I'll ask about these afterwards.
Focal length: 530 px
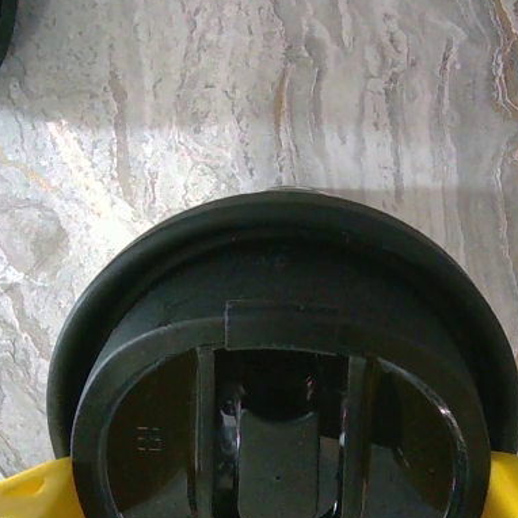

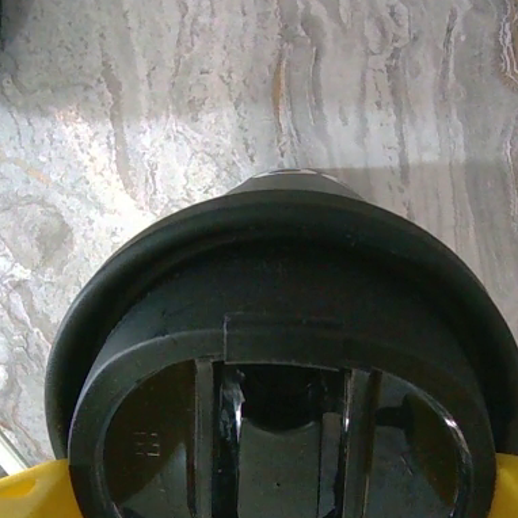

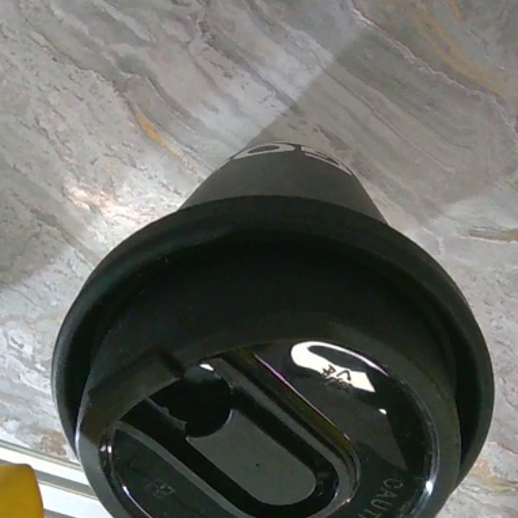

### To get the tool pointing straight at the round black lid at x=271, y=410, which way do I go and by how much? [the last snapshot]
0.2 cm left, 1.4 cm up

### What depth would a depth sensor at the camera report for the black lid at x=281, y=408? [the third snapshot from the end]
8.1 cm

